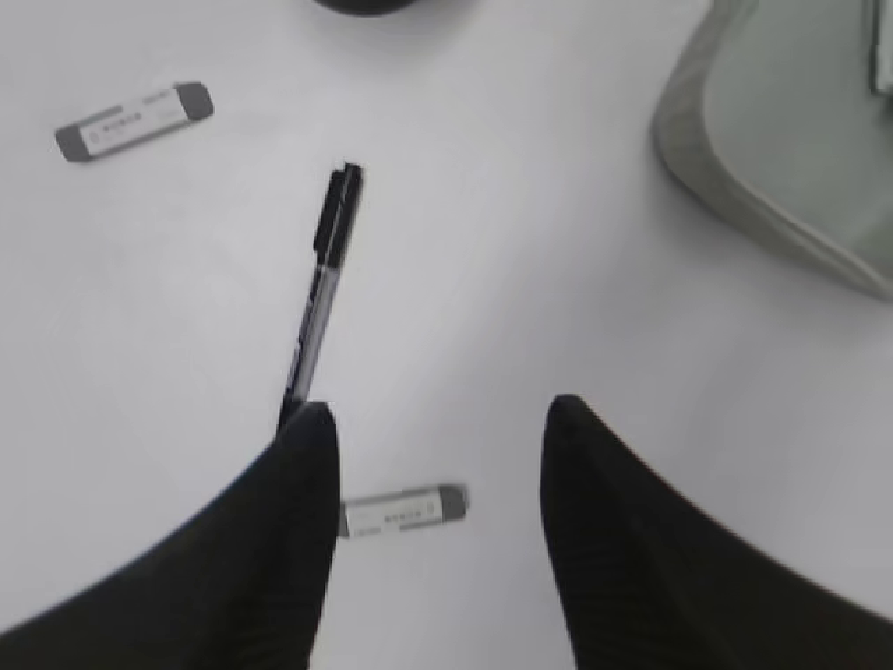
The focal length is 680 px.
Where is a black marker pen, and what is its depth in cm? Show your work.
Pixel: (318, 295)
Edges: (290, 414), (350, 163)
Size in pixels = √((350 - 290)² + (414 - 163)²) = 258 px
True size ≈ 11.7 cm
Distance from the camera = focal length × true size / size in pixels = 680 × 11.7 / 258 = 30.8 cm
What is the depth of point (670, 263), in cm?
32.0
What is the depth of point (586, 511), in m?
0.09
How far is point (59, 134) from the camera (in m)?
0.29
